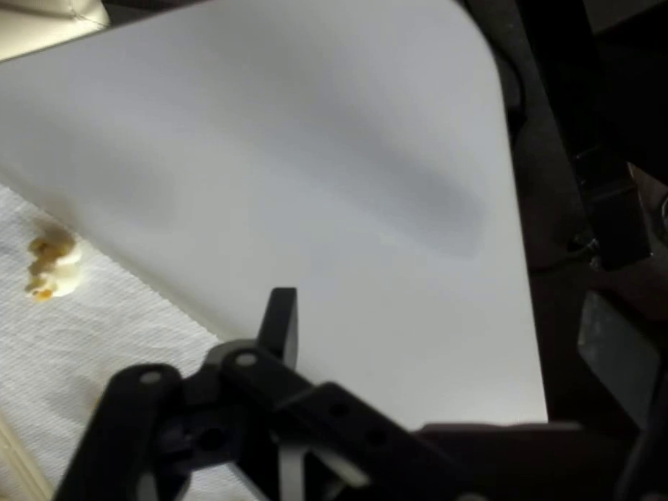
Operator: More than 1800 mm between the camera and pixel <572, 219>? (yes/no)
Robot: no
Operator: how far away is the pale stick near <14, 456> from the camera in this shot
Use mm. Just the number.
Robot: 228
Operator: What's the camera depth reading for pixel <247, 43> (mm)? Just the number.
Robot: 154
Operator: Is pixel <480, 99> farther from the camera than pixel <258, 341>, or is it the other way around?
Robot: pixel <480, 99>
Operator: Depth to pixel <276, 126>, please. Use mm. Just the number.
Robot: 163
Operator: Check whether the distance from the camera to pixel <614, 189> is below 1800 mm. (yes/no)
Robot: yes
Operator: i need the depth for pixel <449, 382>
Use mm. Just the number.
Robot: 199
